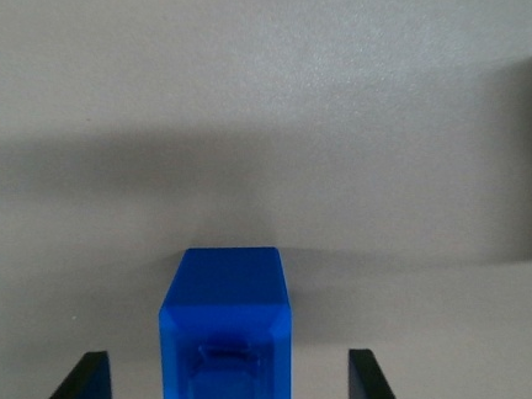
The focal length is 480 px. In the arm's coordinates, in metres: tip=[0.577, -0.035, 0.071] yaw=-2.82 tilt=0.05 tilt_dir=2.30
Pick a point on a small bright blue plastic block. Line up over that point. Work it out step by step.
Small bright blue plastic block: at (227, 338)
Going straight down, the gripper lands at: (232, 353)
Offset right in the picture ≈ -0.002 m
Offset up in the picture ≈ 0.002 m
Picture right, in the arm's axes = (cos(yaw), sin(yaw)) = (cos(-2.82), sin(-2.82)) = (-0.949, -0.316)
Picture up, in the arm's axes = (-sin(yaw), cos(yaw)) = (0.316, -0.949)
Move = offset right * picture right + offset up * picture up = -0.002 * (-0.949, -0.316) + 0.002 * (0.316, -0.949) = (0.003, -0.001) m
New position = tip + move = (0.577, -0.035) + (0.003, -0.001) = (0.580, -0.036) m
Length of the move = sqrt(0.003^2 + (-0.001)^2) = 0.003 m
Lined up before moving (within 0.02 m)? 0.003 < 0.02, so yes
